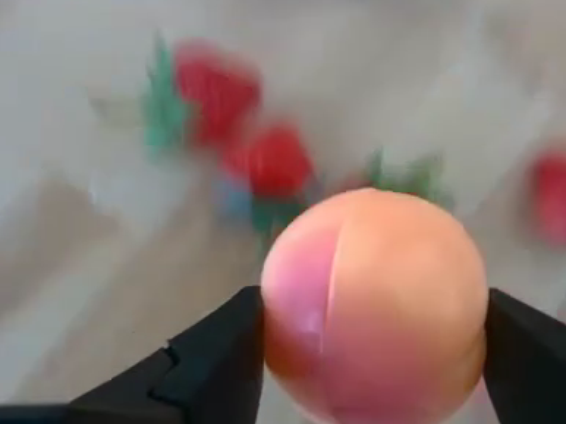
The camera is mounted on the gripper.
Does reaching the red strawberry at (216, 81) with the camera take a longer move than reaching the pink-orange peach at (373, 278)?
Options: yes | no
=> yes
To set a block down between the pink-orange peach at (373, 278) and the red strawberry at (216, 81) in the image, which side of the pink-orange peach at (373, 278) should it go on, left or right?
Options: left | right
=> left
Suppose the red strawberry at (216, 81) and the pink-orange peach at (373, 278) were shifted, keeping their distances from the camera, so it looked straight through both. Which would be in front, the pink-orange peach at (373, 278) or the red strawberry at (216, 81)?
Options: the red strawberry | the pink-orange peach
=> the pink-orange peach
If this image were projected onto a thin screen and watched from in front of the screen, would the pink-orange peach at (373, 278) appear to the right or left of the red strawberry at (216, 81)?
Options: left | right
=> right
